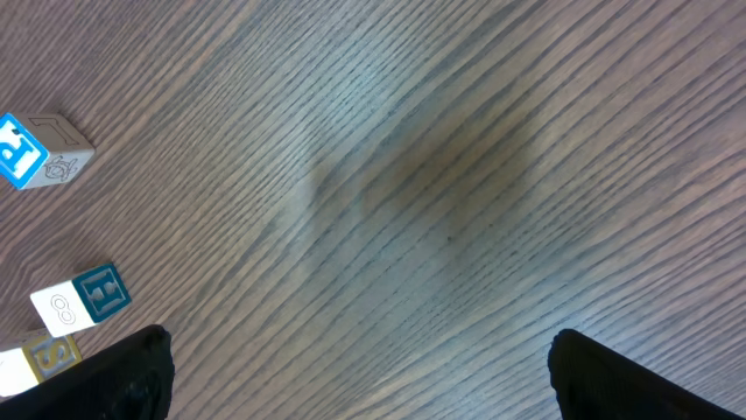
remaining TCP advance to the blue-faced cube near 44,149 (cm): 12.5
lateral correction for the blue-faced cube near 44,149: left
